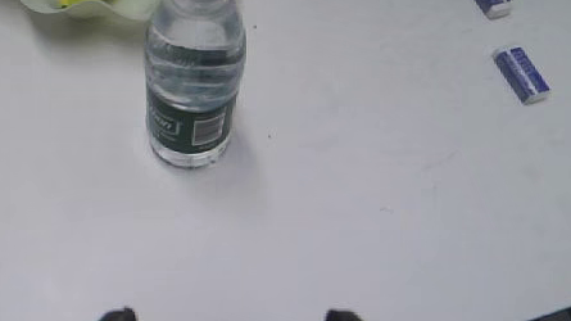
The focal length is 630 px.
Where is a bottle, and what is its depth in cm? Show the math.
Pixel: (196, 39)
Edges: (145, 50), (245, 50)
Size in pixels = 245 - 145 = 100 px
Physical size: about 5.4 cm
Distance = focal length * physical size / size in pixels = 630 * 5.4 / 100 = 34.0 cm
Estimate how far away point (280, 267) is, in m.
0.408
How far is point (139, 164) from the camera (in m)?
0.435
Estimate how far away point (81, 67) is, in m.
0.469
